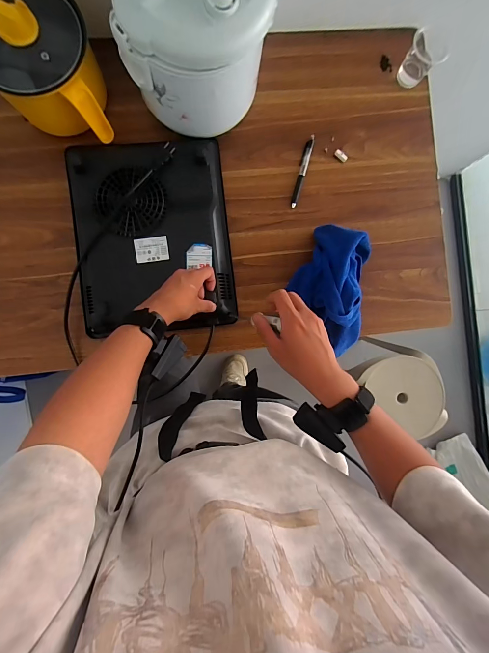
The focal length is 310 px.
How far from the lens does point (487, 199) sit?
1380 mm

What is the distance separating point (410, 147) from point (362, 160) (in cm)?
11.1

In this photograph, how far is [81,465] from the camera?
258 millimetres

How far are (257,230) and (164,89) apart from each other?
0.864ft

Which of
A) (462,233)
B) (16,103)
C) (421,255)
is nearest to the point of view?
(16,103)

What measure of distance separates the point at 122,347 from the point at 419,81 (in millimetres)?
790

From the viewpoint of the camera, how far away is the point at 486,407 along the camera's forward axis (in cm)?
139.5

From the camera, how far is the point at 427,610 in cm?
21.5

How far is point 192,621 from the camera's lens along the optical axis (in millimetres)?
200

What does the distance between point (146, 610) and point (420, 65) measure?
92.5cm

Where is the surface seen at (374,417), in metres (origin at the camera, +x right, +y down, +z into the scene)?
(0.153, 0.107, 0.370)

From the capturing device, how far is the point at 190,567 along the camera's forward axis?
241 mm

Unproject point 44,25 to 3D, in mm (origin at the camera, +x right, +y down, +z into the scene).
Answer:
(-312, -470, 491)

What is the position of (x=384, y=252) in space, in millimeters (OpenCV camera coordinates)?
(279, -146, 625)

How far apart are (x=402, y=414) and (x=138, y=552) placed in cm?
89.2

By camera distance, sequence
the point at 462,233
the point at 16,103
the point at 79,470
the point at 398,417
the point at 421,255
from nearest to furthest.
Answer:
1. the point at 79,470
2. the point at 16,103
3. the point at 421,255
4. the point at 398,417
5. the point at 462,233

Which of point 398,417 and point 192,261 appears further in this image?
point 398,417

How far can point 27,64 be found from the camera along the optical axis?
50.3cm

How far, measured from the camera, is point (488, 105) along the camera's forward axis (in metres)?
1.22

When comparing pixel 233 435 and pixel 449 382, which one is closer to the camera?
pixel 233 435

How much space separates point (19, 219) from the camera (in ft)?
1.88

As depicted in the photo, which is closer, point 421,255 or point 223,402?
point 223,402

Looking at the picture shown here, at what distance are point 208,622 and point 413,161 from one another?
31.02 inches
